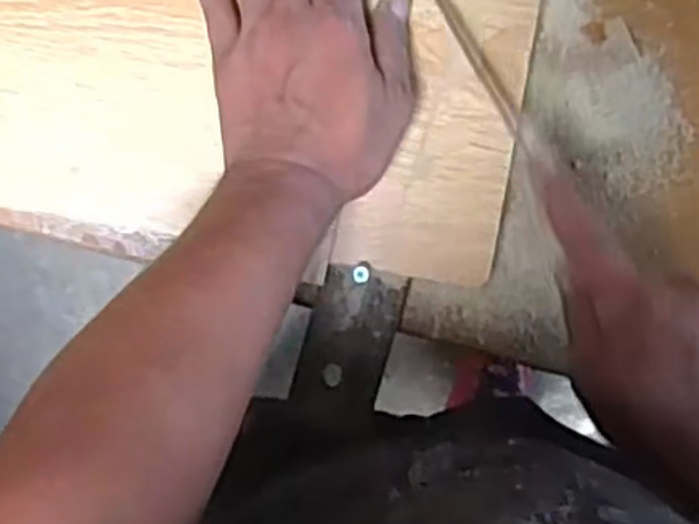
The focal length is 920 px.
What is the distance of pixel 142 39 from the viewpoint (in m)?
0.485

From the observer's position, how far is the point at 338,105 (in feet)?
1.423

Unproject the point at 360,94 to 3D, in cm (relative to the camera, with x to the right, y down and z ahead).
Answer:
(0.4, -7.9, 43.5)

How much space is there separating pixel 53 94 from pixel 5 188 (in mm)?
57

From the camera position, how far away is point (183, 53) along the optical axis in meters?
0.482

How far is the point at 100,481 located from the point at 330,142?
0.692 ft

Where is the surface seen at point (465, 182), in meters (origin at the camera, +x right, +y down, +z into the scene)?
(0.060, -0.042, 0.487)

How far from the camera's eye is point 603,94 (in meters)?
0.519

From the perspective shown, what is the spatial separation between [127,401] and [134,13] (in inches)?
10.19

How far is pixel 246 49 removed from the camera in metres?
0.449

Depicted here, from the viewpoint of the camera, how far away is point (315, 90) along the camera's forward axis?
0.432 metres

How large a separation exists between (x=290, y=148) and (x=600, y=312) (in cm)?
16.3

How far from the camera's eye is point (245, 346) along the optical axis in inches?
14.27

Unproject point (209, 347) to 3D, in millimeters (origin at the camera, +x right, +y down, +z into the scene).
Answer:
(-53, 33, 343)

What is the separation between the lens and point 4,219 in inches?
19.56

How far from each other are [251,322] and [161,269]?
4.2 cm

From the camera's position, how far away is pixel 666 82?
1.719 feet

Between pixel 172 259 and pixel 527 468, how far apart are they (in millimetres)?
165
